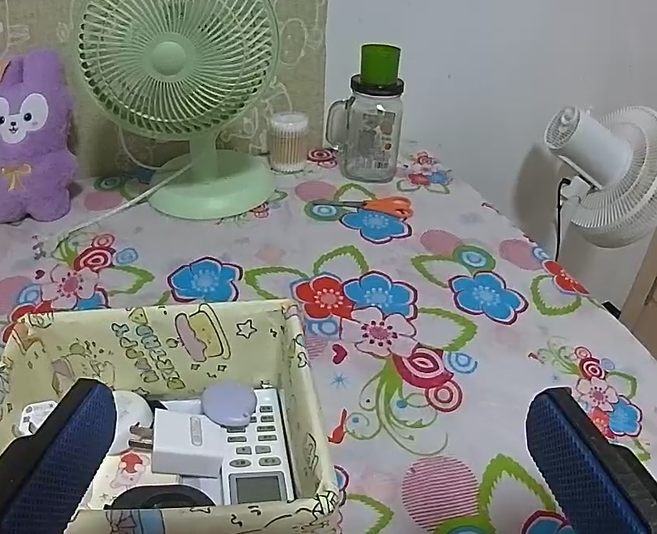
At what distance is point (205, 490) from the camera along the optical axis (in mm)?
292

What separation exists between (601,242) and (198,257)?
726 millimetres

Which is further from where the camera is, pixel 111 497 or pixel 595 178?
pixel 595 178

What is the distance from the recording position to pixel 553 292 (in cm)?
50.0

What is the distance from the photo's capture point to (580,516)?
0.269 feet

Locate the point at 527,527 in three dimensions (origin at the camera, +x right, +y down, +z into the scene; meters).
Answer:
(0.137, 0.180, 0.289)

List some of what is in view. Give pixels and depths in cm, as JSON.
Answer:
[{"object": "lilac round disc", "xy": [230, 402], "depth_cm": 32.6}, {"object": "cotton-swab jar", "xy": [289, 142], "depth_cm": 67.9}, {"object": "pale yellow cartoon-print fabric box", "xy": [289, 364], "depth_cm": 30.4}, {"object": "green desk fan", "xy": [184, 73], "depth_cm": 44.2}, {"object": "green lid", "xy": [380, 65], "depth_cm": 59.6}, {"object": "white charger plug", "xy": [184, 441], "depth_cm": 29.3}]

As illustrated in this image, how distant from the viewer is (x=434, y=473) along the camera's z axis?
32.6 cm

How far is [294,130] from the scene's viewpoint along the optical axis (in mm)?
670

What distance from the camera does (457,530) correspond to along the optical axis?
29.1 centimetres

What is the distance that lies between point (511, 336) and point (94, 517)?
0.380 m

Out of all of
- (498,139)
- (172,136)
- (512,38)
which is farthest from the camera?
(498,139)

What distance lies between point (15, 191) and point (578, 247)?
49.30 inches

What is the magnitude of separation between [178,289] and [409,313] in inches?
8.95

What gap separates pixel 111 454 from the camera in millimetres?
301

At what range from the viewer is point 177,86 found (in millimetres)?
449

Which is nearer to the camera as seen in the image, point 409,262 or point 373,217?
point 409,262

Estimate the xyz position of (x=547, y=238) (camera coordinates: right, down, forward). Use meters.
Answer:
(0.533, -0.064, 1.123)
